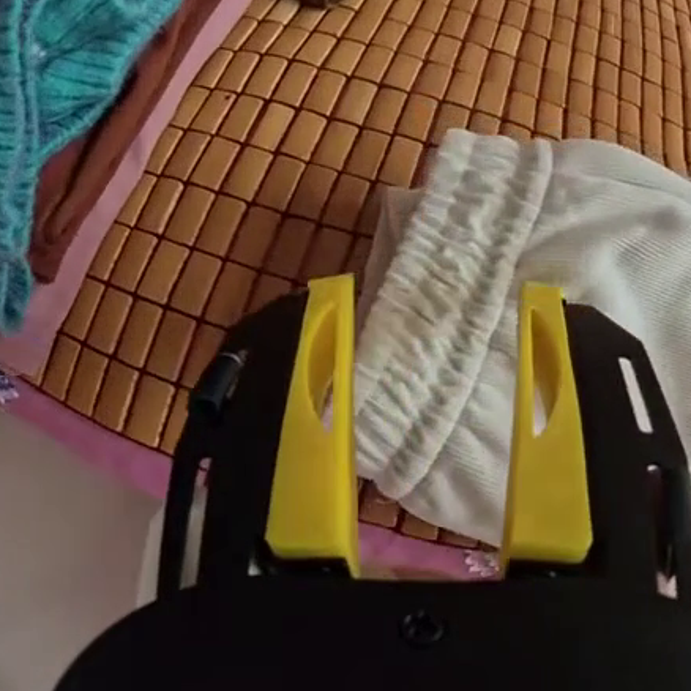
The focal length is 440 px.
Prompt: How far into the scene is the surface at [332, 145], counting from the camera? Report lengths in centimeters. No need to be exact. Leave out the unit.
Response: 27

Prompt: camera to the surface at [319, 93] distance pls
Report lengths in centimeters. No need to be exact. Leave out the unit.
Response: 28

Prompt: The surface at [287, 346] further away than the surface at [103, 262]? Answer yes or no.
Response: no

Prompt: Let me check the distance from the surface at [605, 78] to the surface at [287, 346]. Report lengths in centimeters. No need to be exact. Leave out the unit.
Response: 36

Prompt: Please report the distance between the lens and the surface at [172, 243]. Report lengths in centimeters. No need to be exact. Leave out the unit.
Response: 26

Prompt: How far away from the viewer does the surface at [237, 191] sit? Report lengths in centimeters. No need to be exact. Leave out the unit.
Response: 27

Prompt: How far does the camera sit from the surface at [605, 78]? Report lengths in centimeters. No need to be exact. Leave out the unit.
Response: 28

